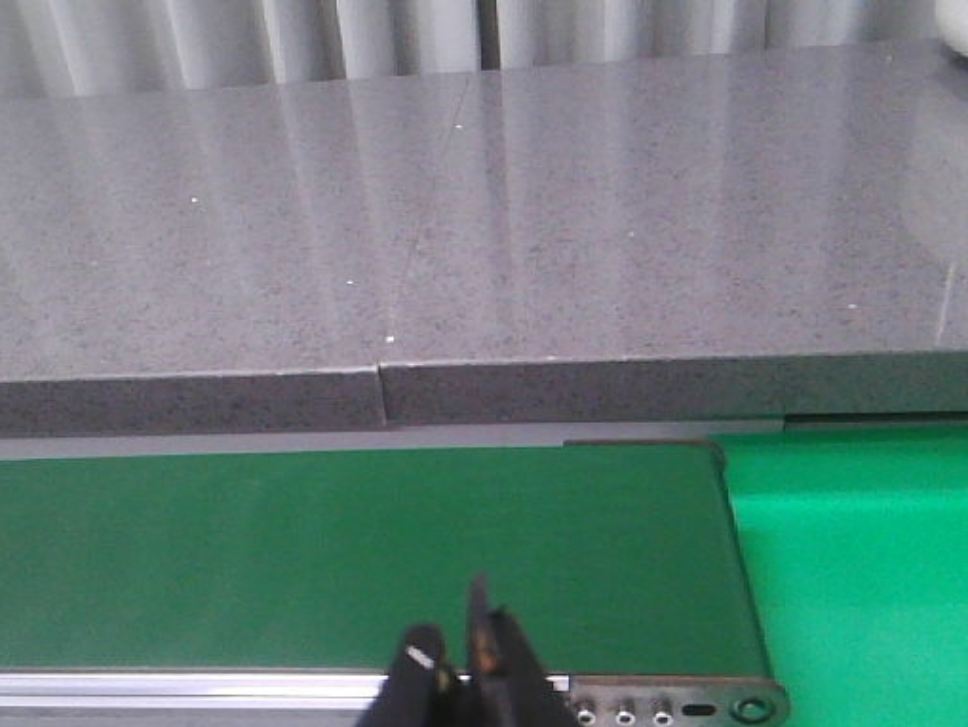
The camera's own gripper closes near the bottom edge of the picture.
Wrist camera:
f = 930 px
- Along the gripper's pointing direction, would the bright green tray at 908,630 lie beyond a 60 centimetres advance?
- no
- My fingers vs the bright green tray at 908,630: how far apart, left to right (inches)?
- right 8.6 inches
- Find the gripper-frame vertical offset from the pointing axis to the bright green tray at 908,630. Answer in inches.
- down 6.9 inches
